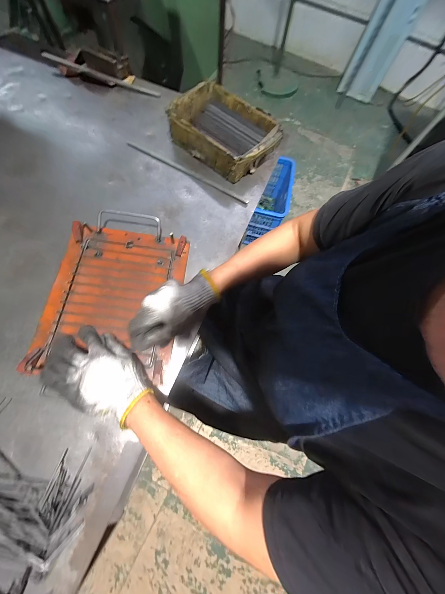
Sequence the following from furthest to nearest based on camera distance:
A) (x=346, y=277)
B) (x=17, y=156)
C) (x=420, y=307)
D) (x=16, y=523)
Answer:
(x=17, y=156), (x=16, y=523), (x=346, y=277), (x=420, y=307)

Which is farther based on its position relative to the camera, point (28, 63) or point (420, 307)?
point (28, 63)

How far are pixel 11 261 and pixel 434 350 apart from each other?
64.9 cm

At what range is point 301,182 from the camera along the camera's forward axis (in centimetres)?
152.0

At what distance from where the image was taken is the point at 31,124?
56.5 cm

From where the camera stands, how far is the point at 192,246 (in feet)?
1.621

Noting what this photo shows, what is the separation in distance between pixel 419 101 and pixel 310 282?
2715mm

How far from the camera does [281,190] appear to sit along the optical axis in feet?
4.316

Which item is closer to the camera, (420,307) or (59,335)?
(420,307)

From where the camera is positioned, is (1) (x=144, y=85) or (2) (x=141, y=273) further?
(1) (x=144, y=85)

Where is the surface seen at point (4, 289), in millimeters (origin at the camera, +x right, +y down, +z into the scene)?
(-427, -14, 421)

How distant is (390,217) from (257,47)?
8.812 ft

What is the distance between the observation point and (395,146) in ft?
4.323

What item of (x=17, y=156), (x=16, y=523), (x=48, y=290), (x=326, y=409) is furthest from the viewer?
(x=17, y=156)

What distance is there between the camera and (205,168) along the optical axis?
1.826 ft

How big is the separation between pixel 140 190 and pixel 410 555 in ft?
2.178

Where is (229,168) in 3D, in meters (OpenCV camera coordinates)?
(0.017, -0.311, 0.518)

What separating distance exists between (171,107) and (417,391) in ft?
2.276

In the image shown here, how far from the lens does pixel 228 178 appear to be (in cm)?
55.3

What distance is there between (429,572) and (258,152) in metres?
0.633

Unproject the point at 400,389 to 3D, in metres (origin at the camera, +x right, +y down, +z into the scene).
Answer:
(0.132, 0.068, 0.159)

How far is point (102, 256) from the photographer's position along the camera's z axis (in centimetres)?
45.1

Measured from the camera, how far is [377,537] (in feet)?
0.495
